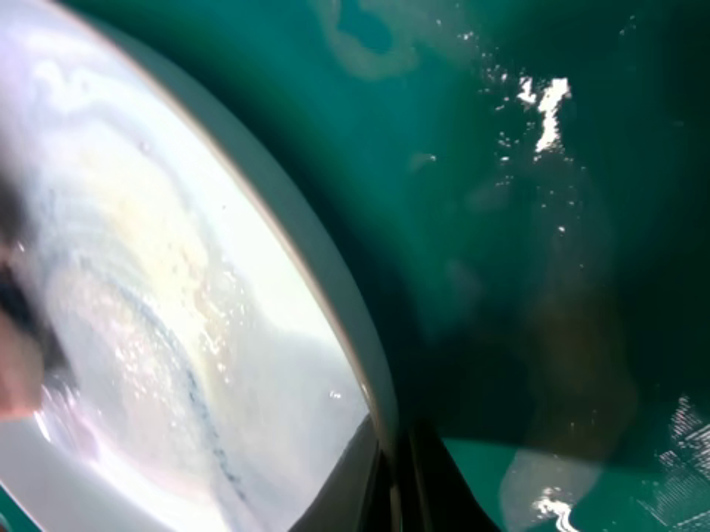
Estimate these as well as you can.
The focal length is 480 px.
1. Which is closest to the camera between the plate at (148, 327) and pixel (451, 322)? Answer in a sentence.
Weighing the plate at (148, 327) against pixel (451, 322) for camera distance, the nearer is pixel (451, 322).
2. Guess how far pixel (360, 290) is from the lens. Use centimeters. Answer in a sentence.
The camera sees pixel (360, 290) at a depth of 9.7 centimeters.
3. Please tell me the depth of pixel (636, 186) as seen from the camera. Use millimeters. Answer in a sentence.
In this image, the depth of pixel (636, 186) is roughly 64 millimeters.
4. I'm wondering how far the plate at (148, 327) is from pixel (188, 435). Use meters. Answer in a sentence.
Going straight from pixel (188, 435) to the plate at (148, 327) covers 0.034 meters.
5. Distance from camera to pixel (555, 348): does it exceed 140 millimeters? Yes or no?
no
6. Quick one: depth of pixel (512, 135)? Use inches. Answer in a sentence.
In this image, the depth of pixel (512, 135) is roughly 2.7 inches.
